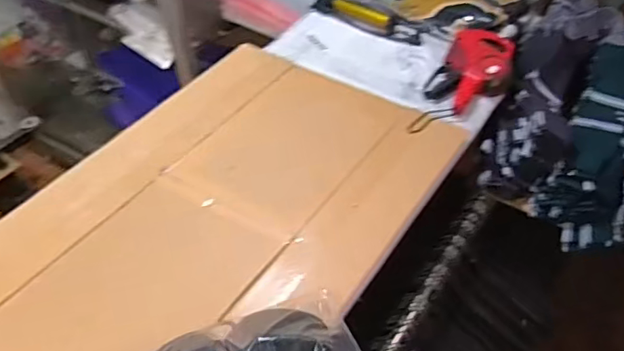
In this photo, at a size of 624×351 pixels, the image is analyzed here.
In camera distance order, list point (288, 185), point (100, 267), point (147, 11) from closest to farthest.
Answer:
point (100, 267), point (288, 185), point (147, 11)

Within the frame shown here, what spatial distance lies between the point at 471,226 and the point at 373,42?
1.438ft

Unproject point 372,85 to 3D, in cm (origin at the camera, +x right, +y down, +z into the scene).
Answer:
(12.0, -16.9, 103.9)

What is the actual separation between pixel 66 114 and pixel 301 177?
1.644m

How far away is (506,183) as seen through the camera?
0.967m

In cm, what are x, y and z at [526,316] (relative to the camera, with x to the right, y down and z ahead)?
(40.9, 26.9, 95.8)

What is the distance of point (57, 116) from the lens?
2214mm

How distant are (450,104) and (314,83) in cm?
25.3

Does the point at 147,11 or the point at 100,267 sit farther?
the point at 147,11

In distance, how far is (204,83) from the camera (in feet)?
3.383

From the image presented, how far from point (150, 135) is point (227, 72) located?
0.186m

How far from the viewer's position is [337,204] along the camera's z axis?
81.5 cm

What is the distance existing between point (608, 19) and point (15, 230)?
3.756ft

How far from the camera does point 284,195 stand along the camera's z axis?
84.6 cm

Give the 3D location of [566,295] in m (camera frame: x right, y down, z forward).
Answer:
(0.766, 0.360, 1.501)

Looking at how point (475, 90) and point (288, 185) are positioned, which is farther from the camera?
point (475, 90)

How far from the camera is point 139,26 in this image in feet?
4.689

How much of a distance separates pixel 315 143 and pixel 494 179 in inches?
13.49

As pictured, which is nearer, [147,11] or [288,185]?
[288,185]

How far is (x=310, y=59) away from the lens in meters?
1.113

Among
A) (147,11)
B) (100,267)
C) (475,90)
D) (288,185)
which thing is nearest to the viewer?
(100,267)

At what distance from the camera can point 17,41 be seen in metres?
2.079

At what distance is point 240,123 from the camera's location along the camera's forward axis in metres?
0.967
